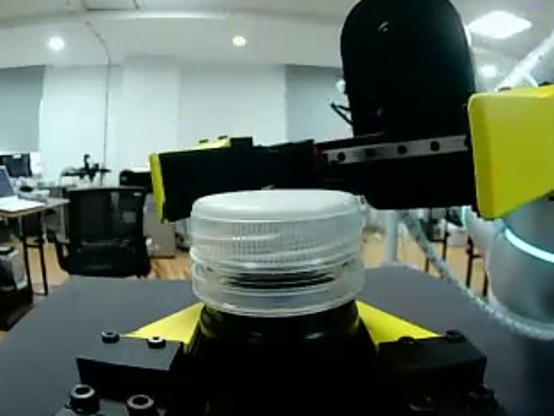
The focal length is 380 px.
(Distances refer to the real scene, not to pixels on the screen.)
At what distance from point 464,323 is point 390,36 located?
425 mm

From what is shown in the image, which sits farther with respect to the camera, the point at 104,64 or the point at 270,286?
the point at 104,64

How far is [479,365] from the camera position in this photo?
0.071m

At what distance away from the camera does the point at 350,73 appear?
197 millimetres

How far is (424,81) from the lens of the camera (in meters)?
0.170

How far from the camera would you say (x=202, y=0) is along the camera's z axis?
2.466m

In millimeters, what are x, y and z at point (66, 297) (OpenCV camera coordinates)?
(-331, 152, 517)

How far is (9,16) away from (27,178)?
1.513m

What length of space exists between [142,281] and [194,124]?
3.152 m

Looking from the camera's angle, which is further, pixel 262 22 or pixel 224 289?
pixel 262 22

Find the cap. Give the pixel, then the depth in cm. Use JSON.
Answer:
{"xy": [277, 249], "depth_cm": 8.1}

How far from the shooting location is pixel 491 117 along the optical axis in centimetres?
6.0

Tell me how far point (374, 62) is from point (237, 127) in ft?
11.832

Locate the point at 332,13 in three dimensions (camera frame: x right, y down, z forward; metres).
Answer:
(0.471, -1.601, 2.772)

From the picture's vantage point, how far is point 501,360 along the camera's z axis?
0.335 metres

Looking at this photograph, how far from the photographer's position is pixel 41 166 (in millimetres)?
3172

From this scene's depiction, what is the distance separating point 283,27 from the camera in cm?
287.3

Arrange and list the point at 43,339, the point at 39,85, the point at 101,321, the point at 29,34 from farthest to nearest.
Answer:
the point at 39,85 > the point at 29,34 > the point at 101,321 > the point at 43,339
